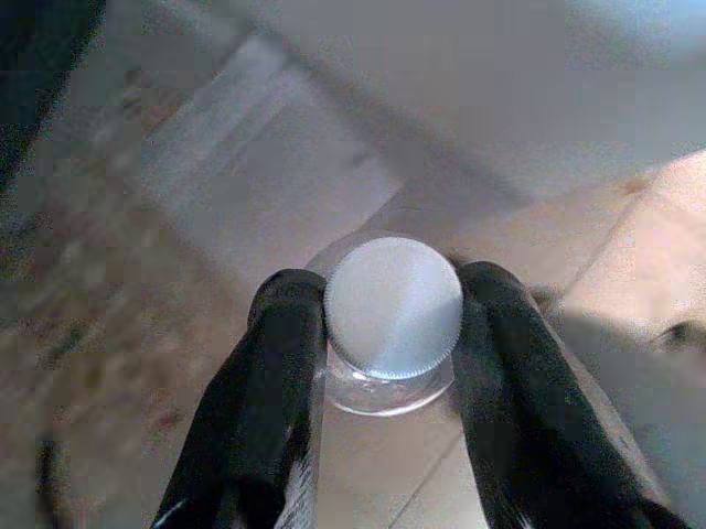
Tell me how far into the scene the surface at (188, 331) sits, measured from the camera. Measure in millimetres. Roughly is fine. Answer: I'd estimate 650 mm.
Tell me how far into the scene the surface at (409, 452) sits, measured from the camera. Measure in millimetres. Roughly is fine. Answer: I'd estimate 627 mm.
Tell me how far into the scene the surface at (585, 46) sits, measured from the camera. Measure in millimetres. Roughly is fine. Answer: I'd estimate 240 mm.
Tell me how far into the scene the surface at (512, 370) sits, measured from the camera. Measure in millimetres. Roughly is fine. Answer: I'd estimate 65 mm.
Tell me how far into the scene the surface at (136, 366) sits, measured from the camera. Measure in millimetres. Roughly is fine. Answer: I'd estimate 667 mm.
Tell me how far into the scene the surface at (227, 117) sits, measured from the camera. Measure in millimetres. Roughly is fine. Answer: I'd estimate 622 mm.
Tell me how far into the scene the surface at (461, 363) sits, measured from the camera. Measure in millimetres. Roughly is fine. Answer: I'd estimate 89 mm.
